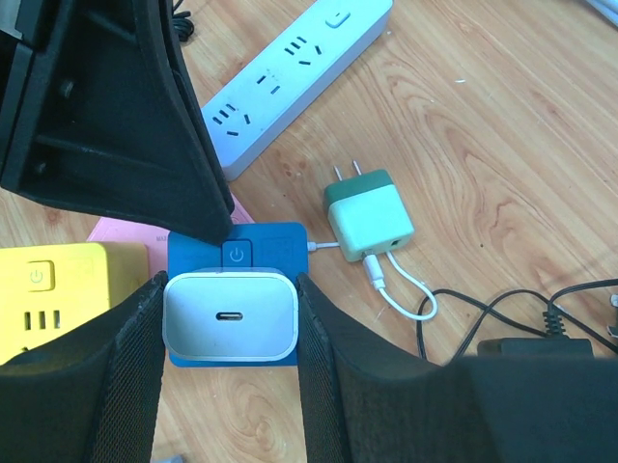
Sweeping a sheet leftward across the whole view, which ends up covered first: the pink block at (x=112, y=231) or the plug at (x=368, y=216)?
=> the plug
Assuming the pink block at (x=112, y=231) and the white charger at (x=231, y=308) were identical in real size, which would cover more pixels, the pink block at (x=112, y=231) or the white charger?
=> the white charger
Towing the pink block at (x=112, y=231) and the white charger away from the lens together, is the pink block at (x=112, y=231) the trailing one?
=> no
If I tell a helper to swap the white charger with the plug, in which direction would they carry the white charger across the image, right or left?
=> right
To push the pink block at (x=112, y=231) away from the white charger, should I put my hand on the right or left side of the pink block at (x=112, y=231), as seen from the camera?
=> right
